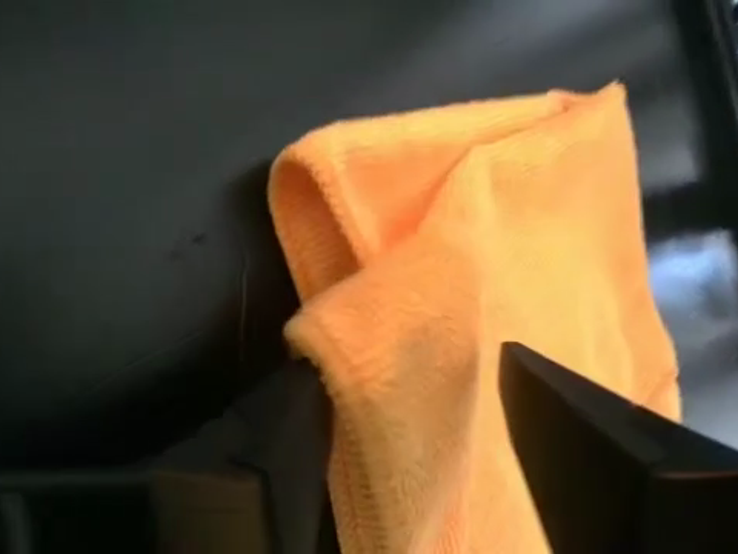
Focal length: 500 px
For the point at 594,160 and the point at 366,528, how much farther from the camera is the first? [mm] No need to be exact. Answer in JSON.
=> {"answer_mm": 87}
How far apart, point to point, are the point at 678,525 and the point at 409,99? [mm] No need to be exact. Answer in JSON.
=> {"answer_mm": 142}
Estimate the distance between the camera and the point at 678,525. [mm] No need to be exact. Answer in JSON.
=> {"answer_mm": 53}
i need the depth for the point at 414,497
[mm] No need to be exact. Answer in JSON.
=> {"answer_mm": 101}
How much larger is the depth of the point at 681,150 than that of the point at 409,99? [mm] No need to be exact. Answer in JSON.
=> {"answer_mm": 181}
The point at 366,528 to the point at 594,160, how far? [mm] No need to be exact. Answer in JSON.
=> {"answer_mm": 153}
